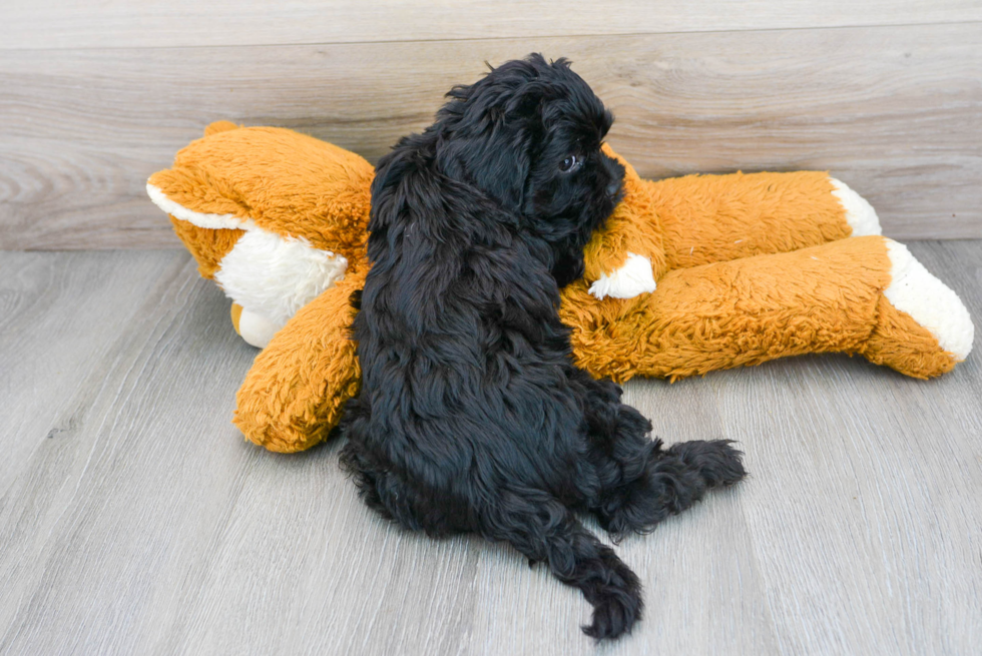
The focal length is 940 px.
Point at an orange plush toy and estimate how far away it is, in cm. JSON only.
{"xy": [622, 302], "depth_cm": 57.0}
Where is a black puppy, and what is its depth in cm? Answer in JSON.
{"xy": [505, 343], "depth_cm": 49.9}
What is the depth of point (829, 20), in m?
0.636
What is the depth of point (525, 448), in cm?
47.5
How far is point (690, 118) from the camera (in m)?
0.673
